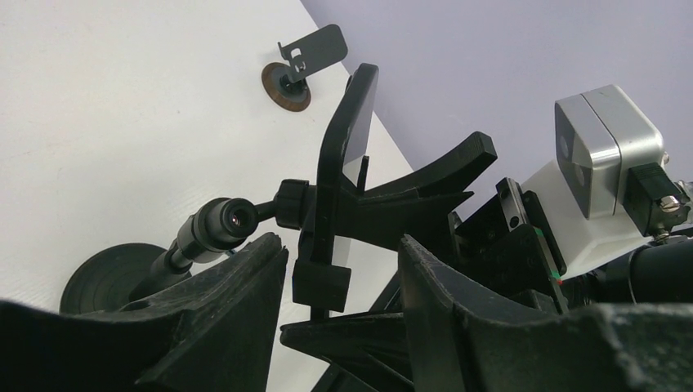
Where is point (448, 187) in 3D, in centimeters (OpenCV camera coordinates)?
(5.8, -0.8, 21.2)

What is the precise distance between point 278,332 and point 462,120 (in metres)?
0.538

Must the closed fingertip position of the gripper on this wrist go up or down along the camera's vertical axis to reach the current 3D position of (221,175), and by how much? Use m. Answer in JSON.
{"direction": "up", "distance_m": 0.048}

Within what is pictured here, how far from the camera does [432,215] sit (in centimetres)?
22.3

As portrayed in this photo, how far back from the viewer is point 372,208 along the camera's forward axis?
0.221m

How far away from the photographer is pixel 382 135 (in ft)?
2.459

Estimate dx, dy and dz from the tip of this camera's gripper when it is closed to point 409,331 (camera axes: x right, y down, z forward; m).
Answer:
(0.025, 0.030, -0.024)

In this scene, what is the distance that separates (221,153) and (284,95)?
16.9 cm

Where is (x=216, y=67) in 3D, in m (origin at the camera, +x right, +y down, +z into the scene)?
(-0.200, -0.198, 0.525)

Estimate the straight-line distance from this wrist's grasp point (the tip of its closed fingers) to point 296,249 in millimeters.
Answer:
357

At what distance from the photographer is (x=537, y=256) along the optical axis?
15.5cm

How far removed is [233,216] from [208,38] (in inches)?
18.78

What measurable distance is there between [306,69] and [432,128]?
0.327m

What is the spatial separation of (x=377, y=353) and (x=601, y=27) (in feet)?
2.109

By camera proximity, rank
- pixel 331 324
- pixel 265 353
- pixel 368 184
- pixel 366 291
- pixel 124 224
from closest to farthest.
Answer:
pixel 265 353, pixel 331 324, pixel 124 224, pixel 366 291, pixel 368 184

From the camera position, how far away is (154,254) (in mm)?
365

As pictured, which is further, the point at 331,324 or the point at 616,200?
the point at 331,324

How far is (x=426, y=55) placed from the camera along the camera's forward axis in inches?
27.57

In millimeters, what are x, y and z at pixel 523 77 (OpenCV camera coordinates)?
(311, -223, 637)

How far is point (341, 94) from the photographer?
70.7cm

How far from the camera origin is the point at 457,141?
0.746 meters

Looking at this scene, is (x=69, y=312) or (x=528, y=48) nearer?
(x=69, y=312)

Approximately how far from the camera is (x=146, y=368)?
0.057 meters

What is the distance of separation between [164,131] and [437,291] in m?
0.440

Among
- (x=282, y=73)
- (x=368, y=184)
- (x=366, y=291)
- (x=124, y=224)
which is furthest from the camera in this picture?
(x=368, y=184)

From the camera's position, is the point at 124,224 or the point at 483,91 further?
the point at 483,91

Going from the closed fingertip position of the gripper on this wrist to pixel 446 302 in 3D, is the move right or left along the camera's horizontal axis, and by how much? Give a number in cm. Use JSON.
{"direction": "right", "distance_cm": 2.6}
